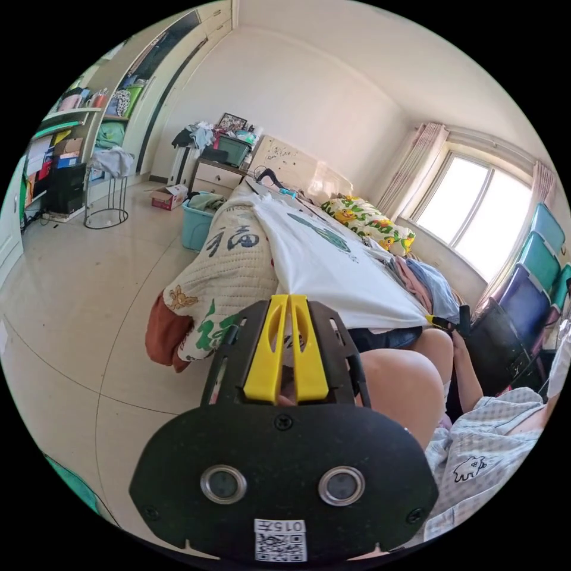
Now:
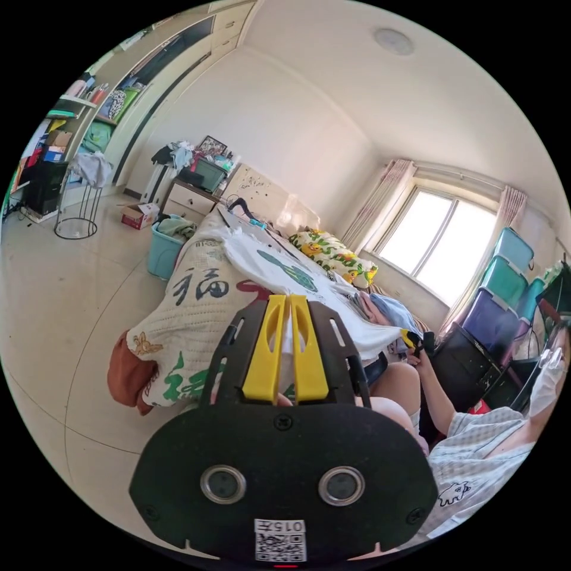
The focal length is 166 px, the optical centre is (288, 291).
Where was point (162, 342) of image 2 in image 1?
[196, 295]
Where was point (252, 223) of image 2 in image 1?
[282, 192]
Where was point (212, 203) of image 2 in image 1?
[240, 176]
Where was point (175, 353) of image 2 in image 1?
[208, 302]
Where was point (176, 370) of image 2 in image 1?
[208, 316]
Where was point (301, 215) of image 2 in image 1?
[333, 182]
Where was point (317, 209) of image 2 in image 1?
[348, 175]
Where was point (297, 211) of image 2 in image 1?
[328, 178]
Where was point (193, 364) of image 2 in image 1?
[223, 309]
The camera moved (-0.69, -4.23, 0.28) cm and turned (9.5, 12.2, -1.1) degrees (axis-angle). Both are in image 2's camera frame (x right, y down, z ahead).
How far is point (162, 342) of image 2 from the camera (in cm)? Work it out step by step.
Same point in image 1: (196, 295)
Lens distortion: too large to triangulate
Depth ≈ 21.9 cm
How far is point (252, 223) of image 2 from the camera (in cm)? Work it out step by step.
Same point in image 1: (282, 192)
Lens distortion: too large to triangulate
Depth ≈ 176.1 cm
